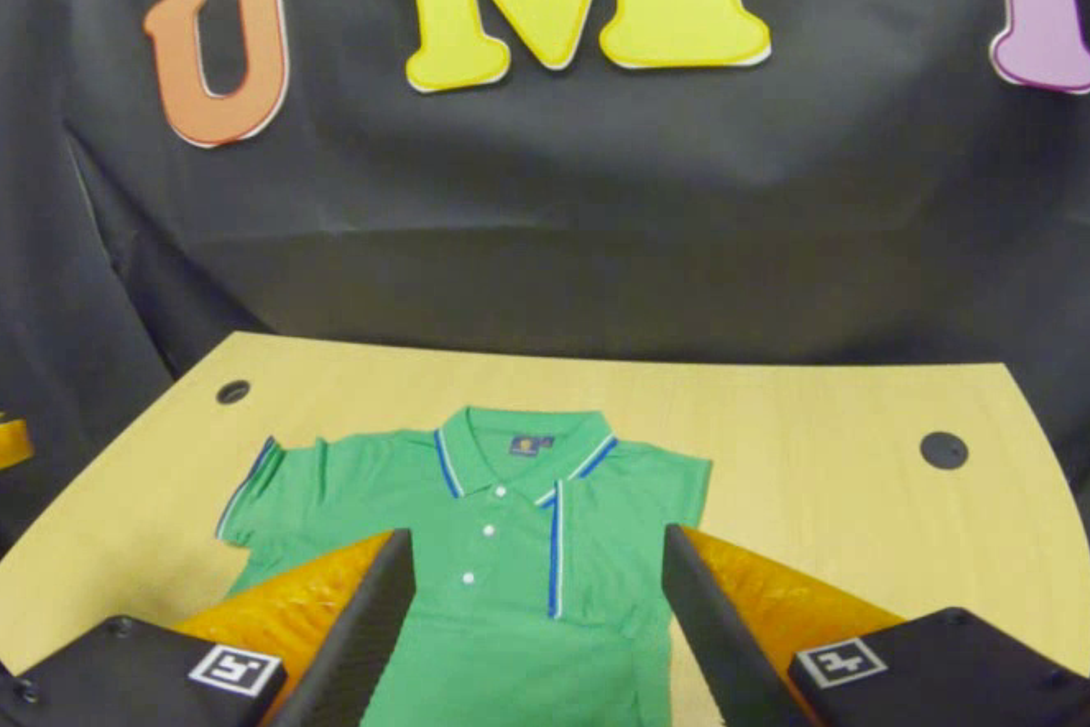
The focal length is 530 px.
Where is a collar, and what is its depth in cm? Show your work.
Location: (581, 430)
Edge pixels: (437, 453), (601, 460)
Apparent size = √((601 − 437)² + (460 − 453)²) = 164 px
Real size ≈ 15.6 cm
Depth = focal length × real size / apparent size = 530 × 15.6 / 164 = 50.4 cm
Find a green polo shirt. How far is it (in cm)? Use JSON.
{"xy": [521, 482], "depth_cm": 44.5}
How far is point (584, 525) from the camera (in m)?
0.394
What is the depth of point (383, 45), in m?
0.460
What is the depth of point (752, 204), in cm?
44.7
